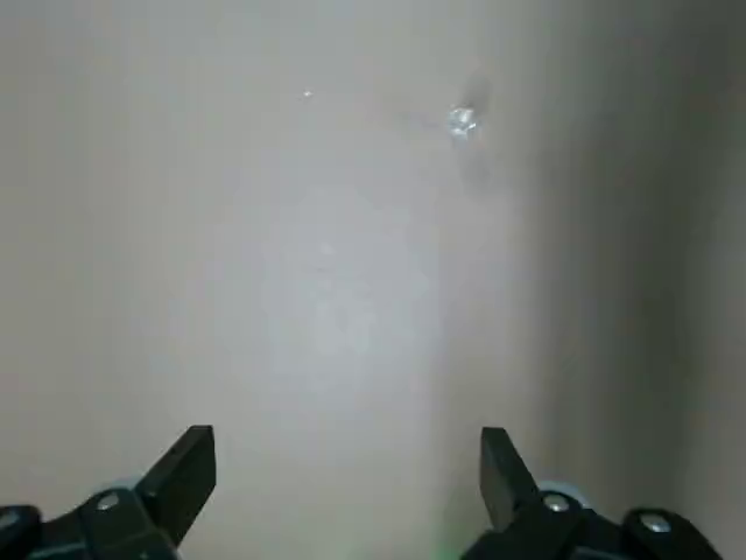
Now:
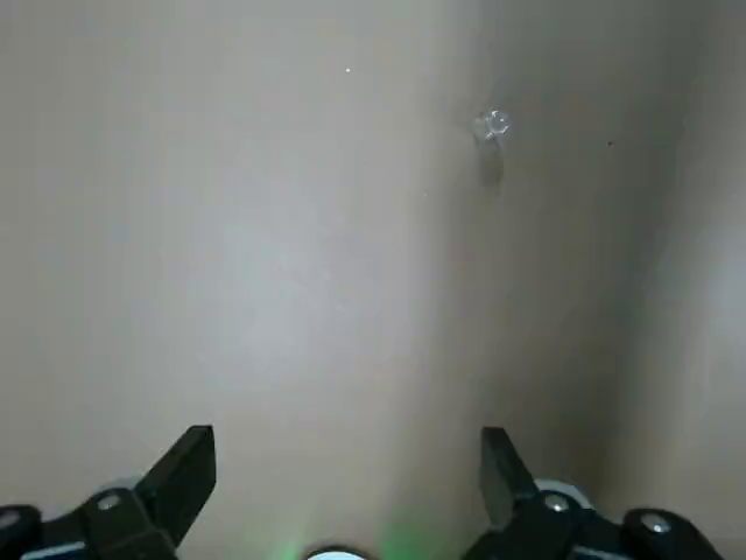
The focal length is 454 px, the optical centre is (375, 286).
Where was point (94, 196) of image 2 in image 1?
[111, 259]
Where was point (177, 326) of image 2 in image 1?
[203, 371]
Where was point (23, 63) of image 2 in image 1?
[35, 150]
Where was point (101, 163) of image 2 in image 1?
[112, 228]
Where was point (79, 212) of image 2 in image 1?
[101, 276]
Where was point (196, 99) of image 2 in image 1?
[183, 152]
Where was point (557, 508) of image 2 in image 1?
on the gripper
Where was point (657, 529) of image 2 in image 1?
on the gripper
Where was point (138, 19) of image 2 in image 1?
[120, 88]
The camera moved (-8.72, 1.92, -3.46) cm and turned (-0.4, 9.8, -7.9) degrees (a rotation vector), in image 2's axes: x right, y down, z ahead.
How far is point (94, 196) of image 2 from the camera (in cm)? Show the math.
Same point in image 1: (111, 259)
Lens distortion: small
Without the rotation = (111, 259) rotated by (0.4, -9.8, 7.9) degrees = (2, 206)
Disparity in x = 2 - 94 = -92 px
Pixels from centre = 2 - 375 = -373 px
Depth = (focal length * move right - pixels from centre * move ahead) / disparity = (454 * (-8.72) - (-373) * (-3.46)) / (-92) = (-3958.88 - 1290.58) / (-92) = -5249.46 / (-92) = 57.1 cm
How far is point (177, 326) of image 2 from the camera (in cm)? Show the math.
Same point in image 1: (203, 371)
Lens distortion: small
Without the rotation = (203, 371) rotated by (0.4, -9.8, 7.9) degrees = (96, 343)
Disparity in x = 96 - 177 = -81 px
Pixels from centre = 96 - 375 = -279 px
Depth = (focal length * move right - pixels from centre * move ahead) / disparity = (454 * (-8.72) - (-279) * (-3.46)) / (-81) = (-3958.88 - 965.34) / (-81) = -4924.22 / (-81) = 60.8 cm
